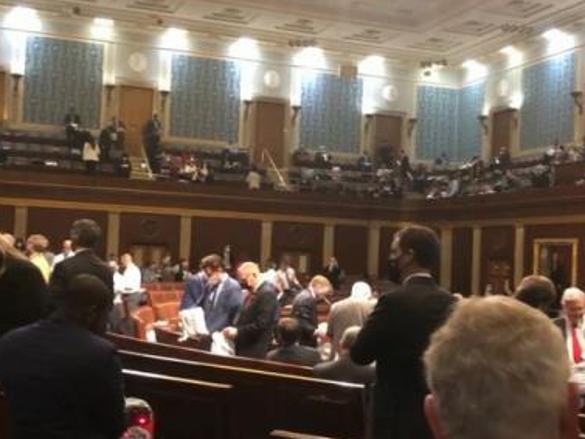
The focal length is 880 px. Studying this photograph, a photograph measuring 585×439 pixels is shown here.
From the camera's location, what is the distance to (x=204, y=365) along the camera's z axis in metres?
4.51

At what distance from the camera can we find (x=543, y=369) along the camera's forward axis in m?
1.31

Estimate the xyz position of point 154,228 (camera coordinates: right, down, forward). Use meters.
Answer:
(-3.18, 0.22, 20.32)

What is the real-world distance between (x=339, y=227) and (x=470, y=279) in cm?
364

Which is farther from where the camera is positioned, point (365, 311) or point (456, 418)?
point (365, 311)

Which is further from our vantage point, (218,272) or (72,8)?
(72,8)

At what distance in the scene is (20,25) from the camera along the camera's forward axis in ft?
76.2

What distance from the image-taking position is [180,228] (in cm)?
2061

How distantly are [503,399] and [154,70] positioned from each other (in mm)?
24155

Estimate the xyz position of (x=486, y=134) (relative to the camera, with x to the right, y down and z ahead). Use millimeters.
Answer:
(5800, -2551, 26242)

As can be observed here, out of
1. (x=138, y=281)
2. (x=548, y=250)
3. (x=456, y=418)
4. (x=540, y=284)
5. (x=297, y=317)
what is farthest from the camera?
(x=548, y=250)

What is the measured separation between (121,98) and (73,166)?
5.20 metres

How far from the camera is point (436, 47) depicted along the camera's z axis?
2623 centimetres

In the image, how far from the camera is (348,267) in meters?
22.8

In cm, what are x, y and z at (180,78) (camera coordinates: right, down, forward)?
(-315, -398, 2494)

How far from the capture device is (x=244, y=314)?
7.28 meters

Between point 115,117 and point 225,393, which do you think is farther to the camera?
point 115,117

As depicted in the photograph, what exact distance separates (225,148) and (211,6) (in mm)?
4072

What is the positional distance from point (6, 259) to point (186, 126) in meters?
21.6

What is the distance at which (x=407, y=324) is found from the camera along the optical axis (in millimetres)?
3505

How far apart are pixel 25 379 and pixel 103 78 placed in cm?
2199

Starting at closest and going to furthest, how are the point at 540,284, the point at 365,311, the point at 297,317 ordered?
the point at 540,284
the point at 365,311
the point at 297,317

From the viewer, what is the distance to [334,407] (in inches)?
162
